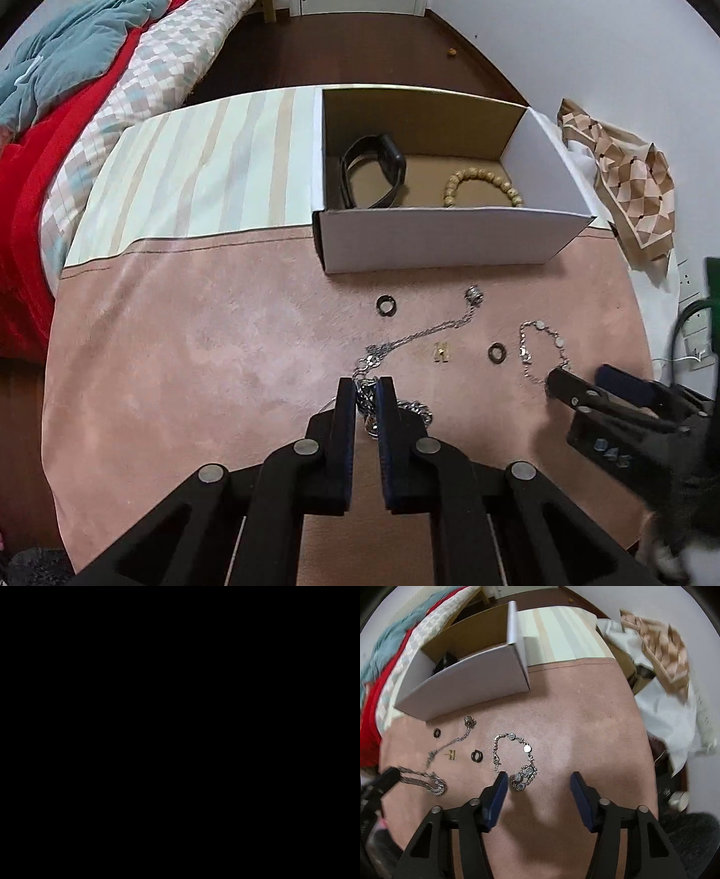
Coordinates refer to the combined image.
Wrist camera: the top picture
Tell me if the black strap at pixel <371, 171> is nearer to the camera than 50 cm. Yes.
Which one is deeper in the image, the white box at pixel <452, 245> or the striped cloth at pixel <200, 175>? My answer is the striped cloth.
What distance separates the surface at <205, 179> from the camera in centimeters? 23.9 cm.
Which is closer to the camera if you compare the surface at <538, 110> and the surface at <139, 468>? Closer: the surface at <139, 468>
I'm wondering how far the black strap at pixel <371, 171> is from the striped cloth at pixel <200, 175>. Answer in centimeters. Just about 15.5 cm.
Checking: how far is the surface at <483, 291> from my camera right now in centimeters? I'd say 21.2 cm.
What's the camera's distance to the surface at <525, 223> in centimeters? Roughly 16.6 cm.
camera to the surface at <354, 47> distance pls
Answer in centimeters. Close to 120.7 cm.
